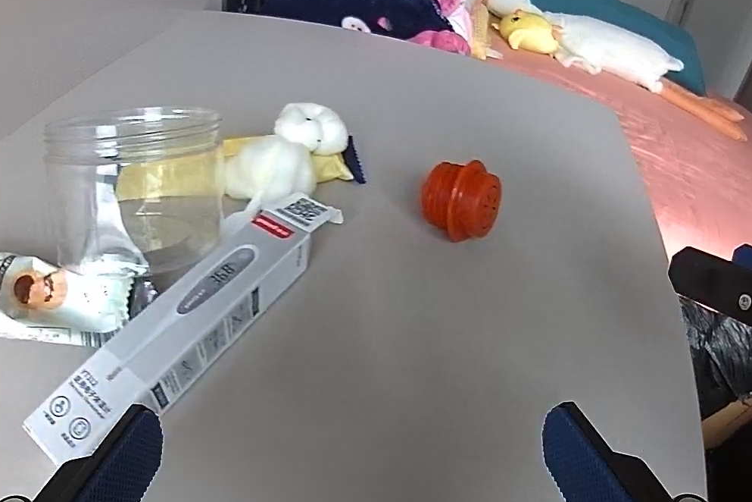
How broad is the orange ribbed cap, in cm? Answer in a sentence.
Edge to edge, the orange ribbed cap spans 4.3 cm.
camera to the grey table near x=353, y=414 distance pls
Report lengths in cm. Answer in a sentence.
The range from the camera to the grey table is 18.1 cm.
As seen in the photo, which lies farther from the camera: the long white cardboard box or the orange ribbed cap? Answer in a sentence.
Of the long white cardboard box and the orange ribbed cap, the one farther from the camera is the orange ribbed cap.
